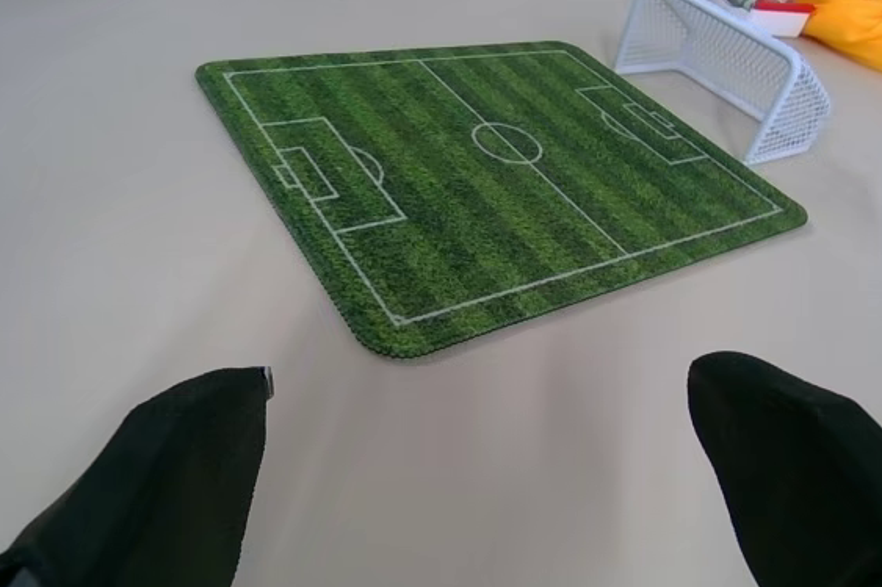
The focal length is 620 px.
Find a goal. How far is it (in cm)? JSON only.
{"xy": [677, 32], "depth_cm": 37.4}
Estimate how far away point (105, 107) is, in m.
0.253
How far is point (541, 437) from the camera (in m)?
0.176
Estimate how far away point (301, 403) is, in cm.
17.0
